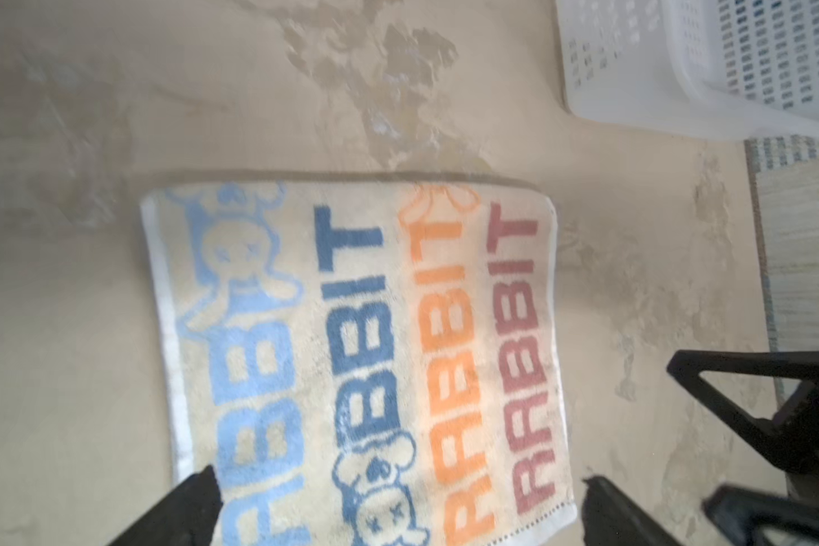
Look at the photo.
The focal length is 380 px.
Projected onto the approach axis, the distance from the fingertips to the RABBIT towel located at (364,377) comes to 11.9 centimeters.
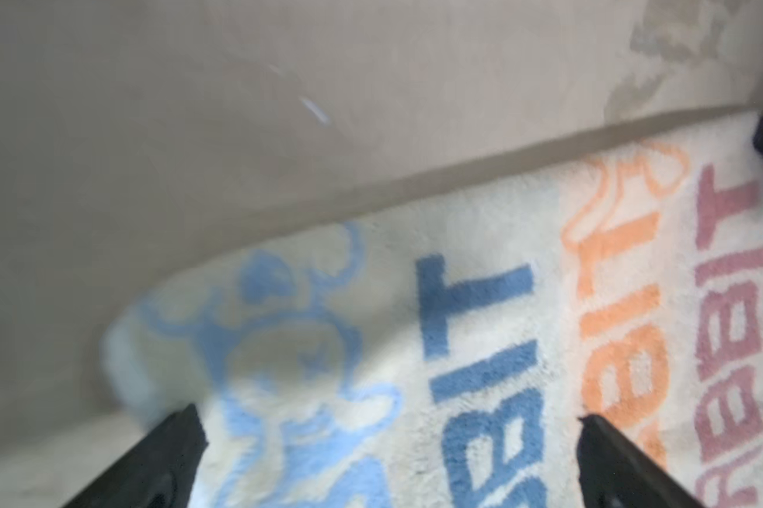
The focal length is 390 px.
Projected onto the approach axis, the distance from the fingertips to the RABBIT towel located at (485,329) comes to 4.5 centimeters.
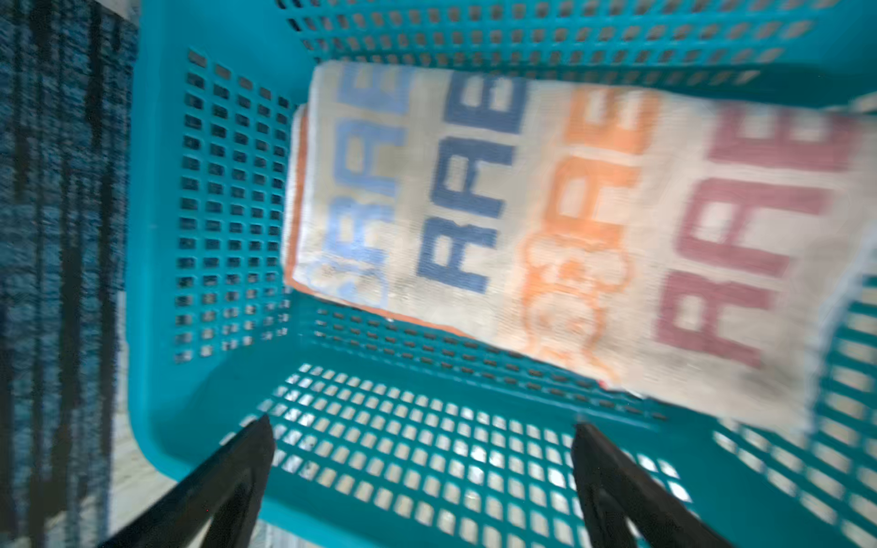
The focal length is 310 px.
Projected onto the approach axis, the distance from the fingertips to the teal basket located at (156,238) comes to 9.2 centimeters.
